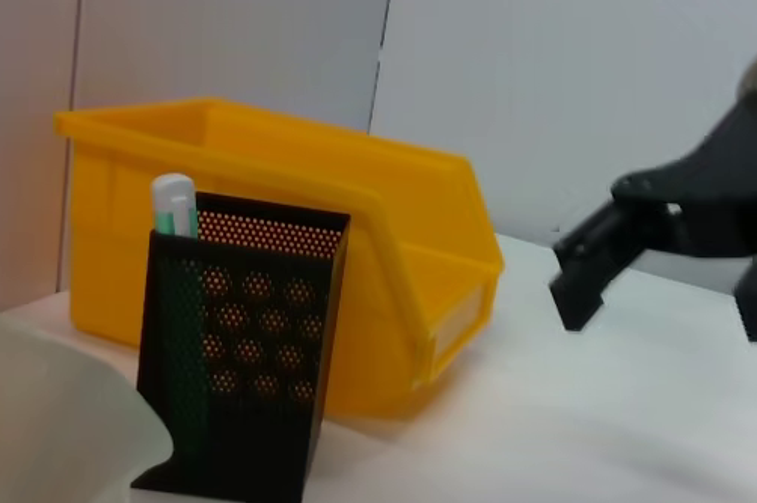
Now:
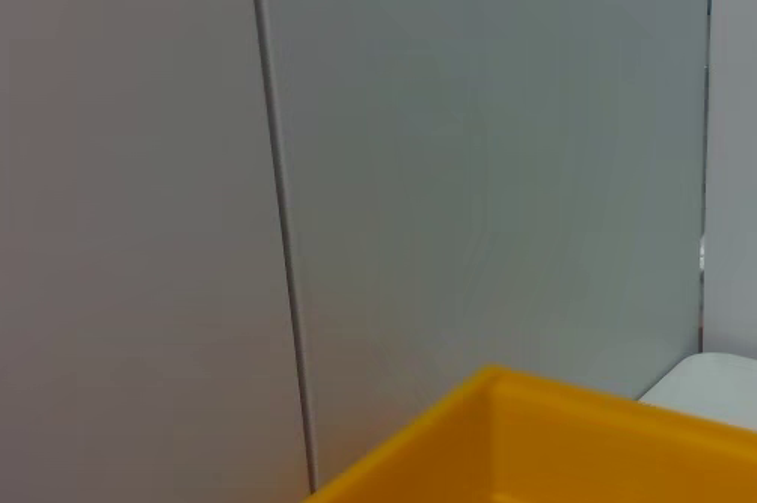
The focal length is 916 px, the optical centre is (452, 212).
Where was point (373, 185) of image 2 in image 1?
out of view
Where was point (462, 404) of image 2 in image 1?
[186, 107]
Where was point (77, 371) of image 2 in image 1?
out of view
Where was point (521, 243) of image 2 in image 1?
[239, 42]
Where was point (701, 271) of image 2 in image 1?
hidden
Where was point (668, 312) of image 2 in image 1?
hidden
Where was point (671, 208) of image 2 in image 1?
[351, 78]
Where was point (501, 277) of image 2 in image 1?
[221, 60]
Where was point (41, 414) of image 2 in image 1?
out of view
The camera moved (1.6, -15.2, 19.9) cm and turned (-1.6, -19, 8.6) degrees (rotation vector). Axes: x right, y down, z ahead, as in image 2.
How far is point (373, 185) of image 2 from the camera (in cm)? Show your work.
Match in image 1: out of view, so can't triangulate
Depth ~ 38.7 cm
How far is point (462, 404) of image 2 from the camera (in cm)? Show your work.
Match in image 1: (186, 107)
Lens distortion: small
With the camera's turn undone = (186, 107) rotated by (1.6, 19, -8.6) degrees = (482, 103)
Shift in y = 103 - 404 = -301 px
Pixels from centre = 103 - 212 = -109 px
Depth = (focal length * move down - pixels from centre * move ahead) / shift = (916 * (-15.2) - (-109) * 19.9) / (-301) = (-13923.2 - (-2169.1)) / (-301) = -11754.1 / (-301) = 39.1 cm
